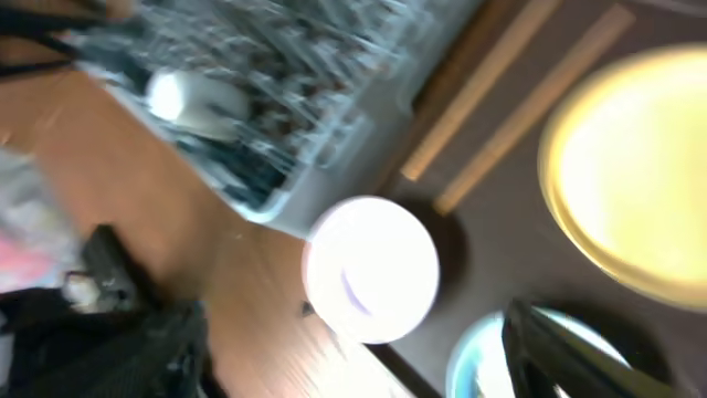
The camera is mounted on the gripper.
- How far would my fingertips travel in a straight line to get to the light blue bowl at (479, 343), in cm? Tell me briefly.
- It's 23.7 centimetres.
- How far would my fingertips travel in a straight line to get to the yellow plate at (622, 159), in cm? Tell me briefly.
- It's 29.6 centimetres.
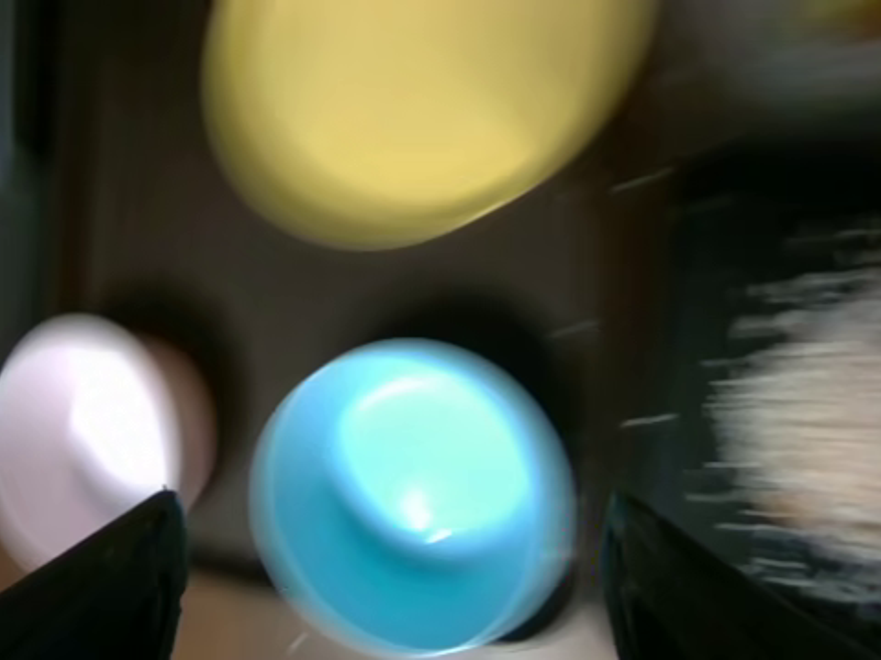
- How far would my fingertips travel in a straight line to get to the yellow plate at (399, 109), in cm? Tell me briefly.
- It's 23.1 centimetres.
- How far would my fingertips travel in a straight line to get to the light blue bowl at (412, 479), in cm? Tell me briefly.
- It's 18.3 centimetres.
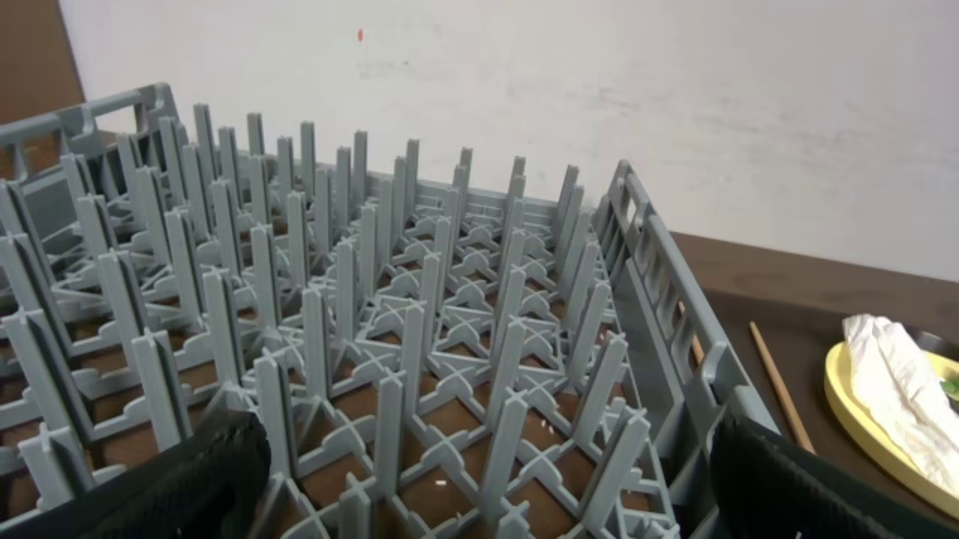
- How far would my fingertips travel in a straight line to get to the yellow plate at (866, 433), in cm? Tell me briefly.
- It's 35.7 centimetres.
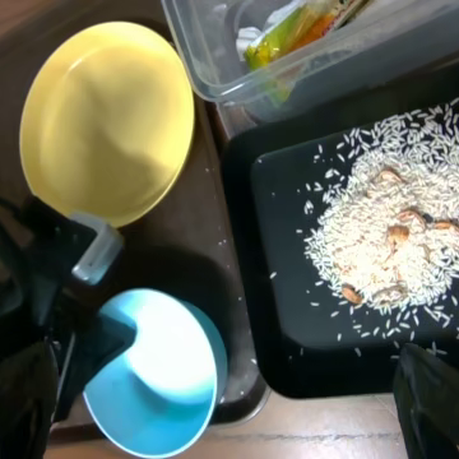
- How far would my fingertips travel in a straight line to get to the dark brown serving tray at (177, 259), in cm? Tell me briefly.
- It's 25.7 centimetres.
